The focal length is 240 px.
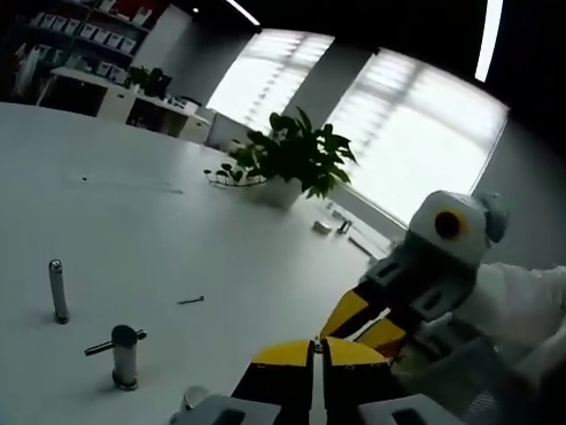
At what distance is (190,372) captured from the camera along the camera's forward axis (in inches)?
7.13

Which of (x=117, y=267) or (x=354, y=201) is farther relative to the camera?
(x=354, y=201)

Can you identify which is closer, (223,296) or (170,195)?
(223,296)

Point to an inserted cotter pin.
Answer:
(99,349)

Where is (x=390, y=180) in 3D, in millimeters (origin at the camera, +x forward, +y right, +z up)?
(2305, 1092, 340)

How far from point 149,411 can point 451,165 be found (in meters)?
2.65

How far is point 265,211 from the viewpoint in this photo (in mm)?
772

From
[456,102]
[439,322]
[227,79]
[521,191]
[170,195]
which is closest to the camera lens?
[439,322]

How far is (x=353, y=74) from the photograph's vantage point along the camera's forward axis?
2.55m

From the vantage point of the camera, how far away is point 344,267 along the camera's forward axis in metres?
0.68

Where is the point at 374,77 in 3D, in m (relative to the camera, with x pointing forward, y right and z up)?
(2.439, 1.028, 1.642)

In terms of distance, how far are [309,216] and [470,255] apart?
88.9 cm

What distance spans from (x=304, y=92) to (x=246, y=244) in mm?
2880

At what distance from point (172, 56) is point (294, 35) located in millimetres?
2737

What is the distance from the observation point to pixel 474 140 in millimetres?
1839

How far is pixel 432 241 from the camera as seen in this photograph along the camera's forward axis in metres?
0.18

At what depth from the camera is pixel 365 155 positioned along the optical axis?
2.45 metres

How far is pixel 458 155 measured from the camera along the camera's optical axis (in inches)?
76.38
